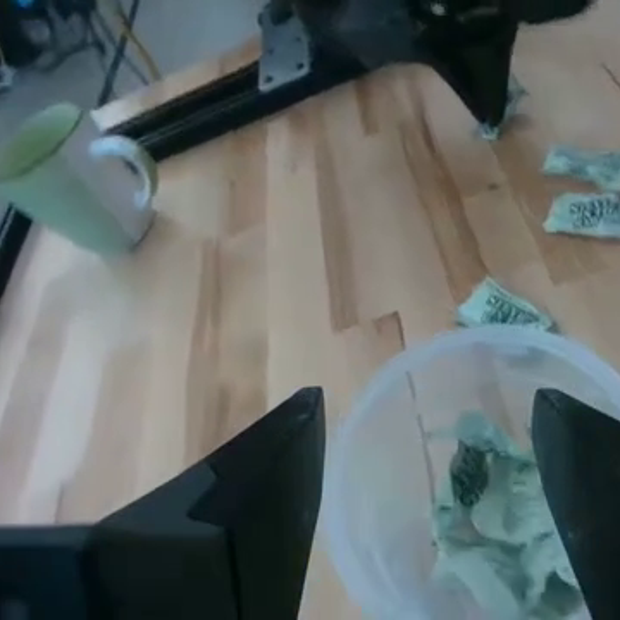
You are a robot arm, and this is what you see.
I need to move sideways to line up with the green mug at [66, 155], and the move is 9.3 inches to the left.
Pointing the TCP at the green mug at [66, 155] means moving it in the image up.
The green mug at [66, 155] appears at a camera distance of 15.6 inches.
